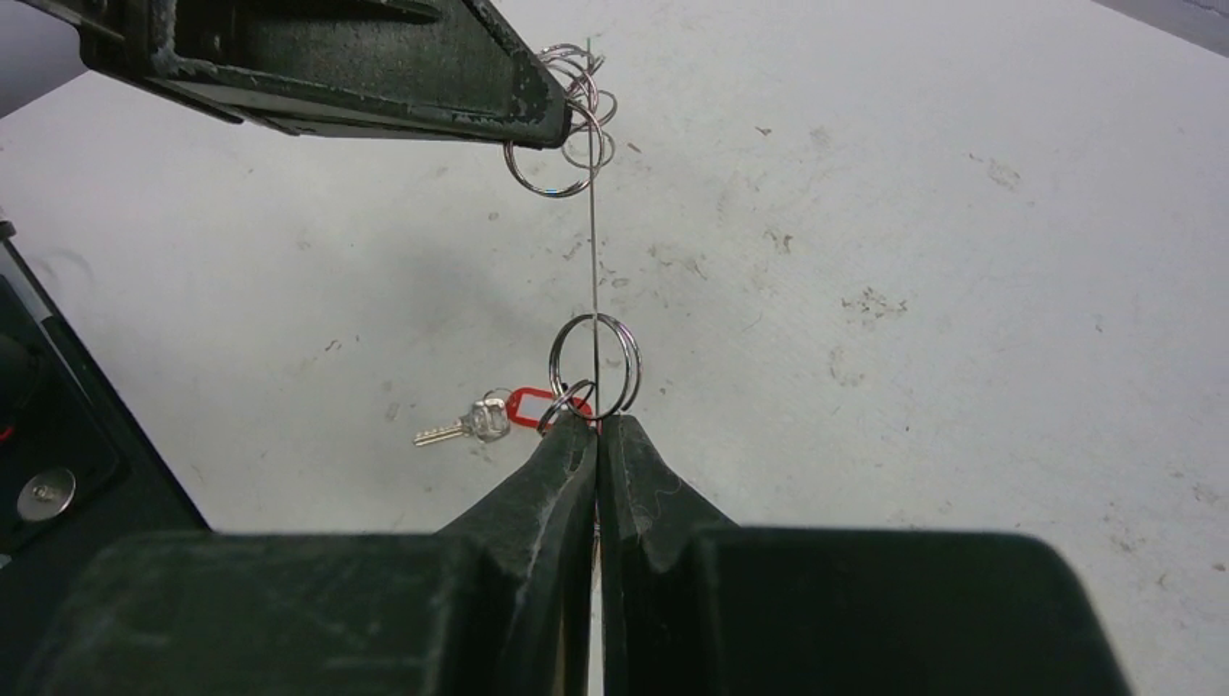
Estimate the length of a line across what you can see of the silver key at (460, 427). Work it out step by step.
True size ≈ 5.2 cm
Edge pixels: (415, 439), (506, 415)
Size in pixels = √((506 - 415)² + (439 - 415)²) = 94 px
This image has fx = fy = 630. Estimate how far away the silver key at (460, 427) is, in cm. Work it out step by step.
Depth = focal length × true size / size in pixels = 630 × 5.2 / 94 = 34.9 cm
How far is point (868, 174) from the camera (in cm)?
42.1
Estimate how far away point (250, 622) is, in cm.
3.1
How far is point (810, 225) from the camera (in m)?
0.40
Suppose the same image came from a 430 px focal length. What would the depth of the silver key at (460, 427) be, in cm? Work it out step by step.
Depth = focal length × true size / size in pixels = 430 × 5.2 / 94 = 23.8 cm
